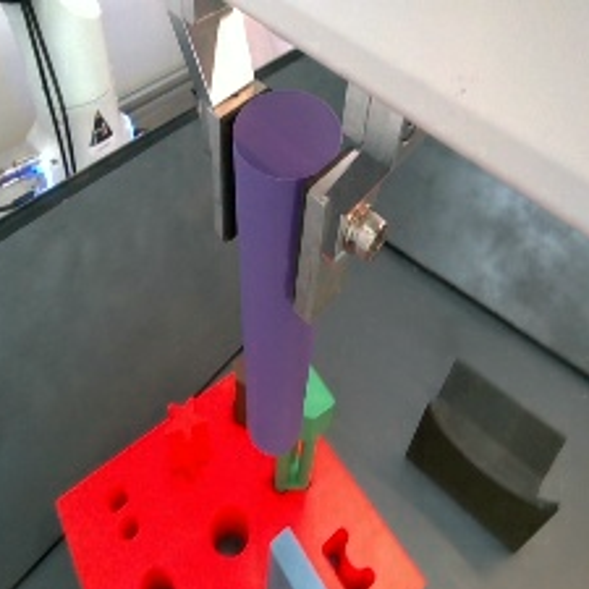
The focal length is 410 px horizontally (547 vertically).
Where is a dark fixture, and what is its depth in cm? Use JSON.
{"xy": [490, 451], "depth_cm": 44.4}
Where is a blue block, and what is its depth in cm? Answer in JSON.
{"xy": [297, 585], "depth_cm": 23.7}
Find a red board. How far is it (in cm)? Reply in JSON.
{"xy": [140, 514], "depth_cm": 36.2}
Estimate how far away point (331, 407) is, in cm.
30.1
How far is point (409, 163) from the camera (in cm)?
61.1
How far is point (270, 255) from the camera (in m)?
0.135
